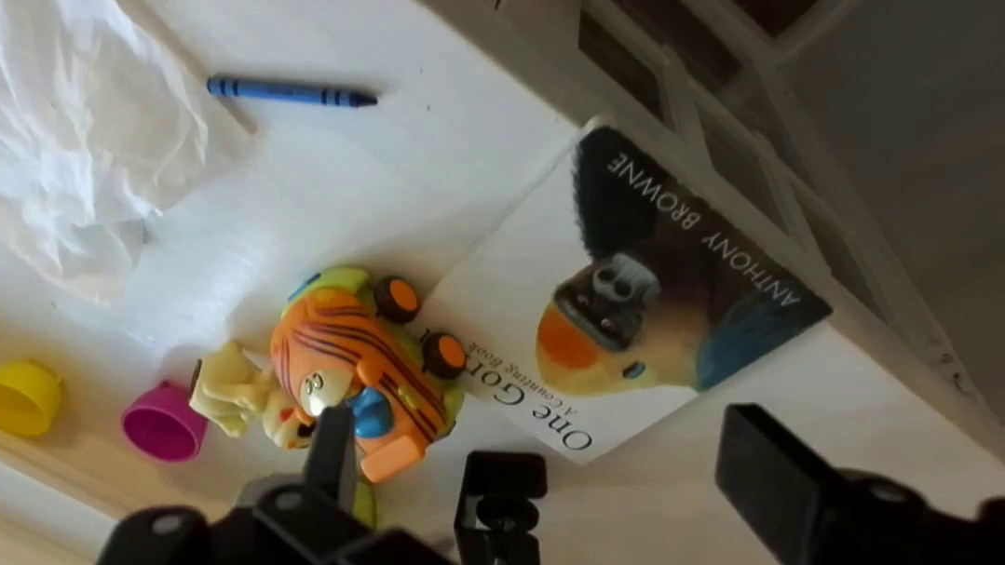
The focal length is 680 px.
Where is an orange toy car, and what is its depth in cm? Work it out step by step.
Position in the image: (353, 361)
Edge pixels: (298, 290), (437, 440)
Size in pixels = sqrt((437 - 298)^2 + (440 - 290)^2) = 205 px
Actual size: about 11.6 cm
Depth = focal length * actual size / size in pixels = 680 * 11.6 / 205 = 38.5 cm
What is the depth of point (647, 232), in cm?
33.6
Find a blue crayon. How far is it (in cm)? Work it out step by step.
Position in the image: (228, 87)
Edge pixels: (206, 85), (376, 100)
Size in pixels = sqrt((376 - 206)^2 + (100 - 85)^2) = 171 px
Actual size: about 8.6 cm
Depth = focal length * actual size / size in pixels = 680 * 8.6 / 171 = 34.2 cm
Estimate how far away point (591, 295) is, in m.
0.367
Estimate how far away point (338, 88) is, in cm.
33.0
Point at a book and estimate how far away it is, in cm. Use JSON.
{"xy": [614, 303], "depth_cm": 36.7}
